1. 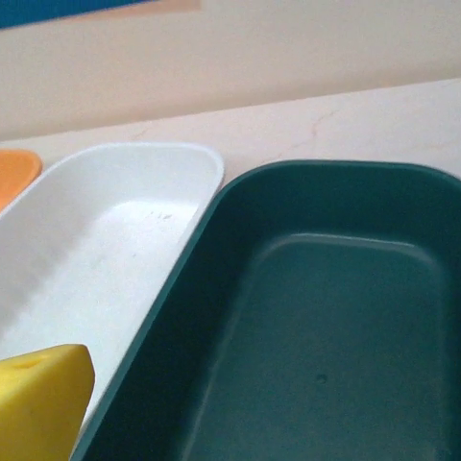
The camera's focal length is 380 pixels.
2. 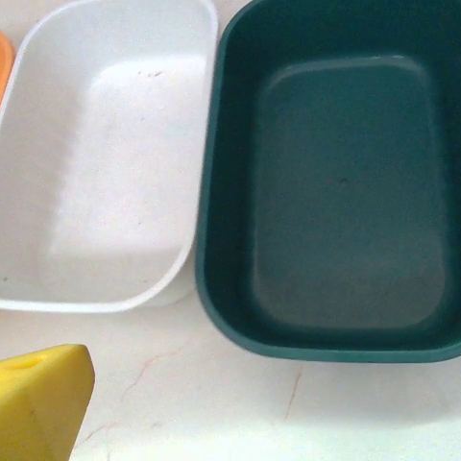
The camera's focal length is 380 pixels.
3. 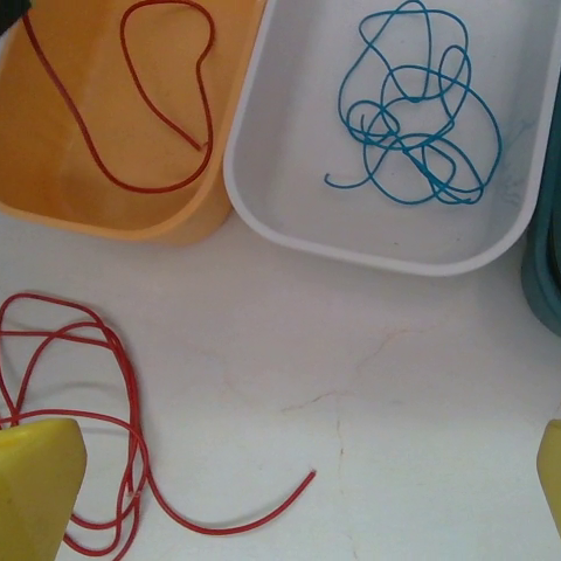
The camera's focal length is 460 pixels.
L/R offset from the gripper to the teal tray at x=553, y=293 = right: 11.3 cm
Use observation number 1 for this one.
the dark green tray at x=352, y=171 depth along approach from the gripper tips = 17.1 cm
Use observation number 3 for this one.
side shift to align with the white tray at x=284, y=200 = left: 1.7 cm
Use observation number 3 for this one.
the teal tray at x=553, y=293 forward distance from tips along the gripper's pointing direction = 11.9 cm
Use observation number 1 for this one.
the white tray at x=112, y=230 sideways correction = left: 14.9 cm
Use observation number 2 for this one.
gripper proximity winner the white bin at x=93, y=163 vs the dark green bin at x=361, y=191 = the dark green bin
